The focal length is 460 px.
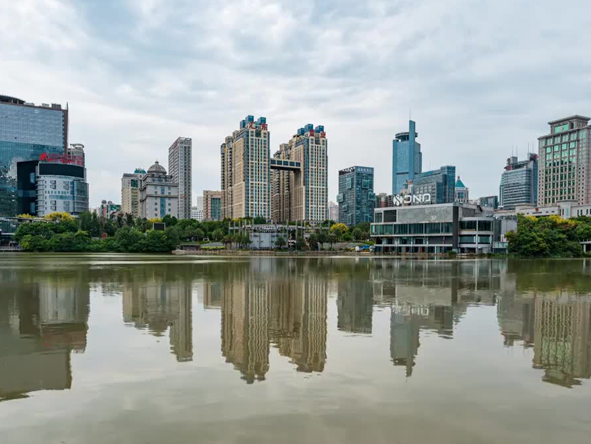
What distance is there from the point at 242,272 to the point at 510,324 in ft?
104

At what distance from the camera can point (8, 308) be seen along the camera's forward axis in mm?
22381

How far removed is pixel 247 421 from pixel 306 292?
788 inches

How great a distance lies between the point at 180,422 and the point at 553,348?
38.7 ft

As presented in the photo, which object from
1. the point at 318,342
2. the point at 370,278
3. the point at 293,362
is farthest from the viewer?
the point at 370,278

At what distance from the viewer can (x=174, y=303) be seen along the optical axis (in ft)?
79.3

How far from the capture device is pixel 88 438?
829cm

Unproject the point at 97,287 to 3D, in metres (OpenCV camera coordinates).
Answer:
(-12.70, 4.28, 30.90)

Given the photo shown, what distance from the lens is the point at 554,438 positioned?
7.90m

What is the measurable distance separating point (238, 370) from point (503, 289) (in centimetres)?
2375

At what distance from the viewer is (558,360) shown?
42.2ft

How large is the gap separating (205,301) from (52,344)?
9764 millimetres

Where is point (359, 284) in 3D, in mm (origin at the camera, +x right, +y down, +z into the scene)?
(4716, 4602, 33590)

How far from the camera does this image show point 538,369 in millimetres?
11990

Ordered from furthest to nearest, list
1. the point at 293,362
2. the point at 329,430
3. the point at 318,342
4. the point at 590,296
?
the point at 590,296 → the point at 318,342 → the point at 293,362 → the point at 329,430

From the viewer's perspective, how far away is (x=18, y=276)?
3929 centimetres

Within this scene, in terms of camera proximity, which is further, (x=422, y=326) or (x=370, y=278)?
(x=370, y=278)

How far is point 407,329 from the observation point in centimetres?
1730

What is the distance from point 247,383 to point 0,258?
83.7m

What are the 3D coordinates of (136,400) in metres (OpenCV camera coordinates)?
(-3.34, 3.80, 10.08)

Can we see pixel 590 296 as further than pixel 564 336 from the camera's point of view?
Yes

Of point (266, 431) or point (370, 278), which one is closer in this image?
point (266, 431)

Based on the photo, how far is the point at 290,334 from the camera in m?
16.4
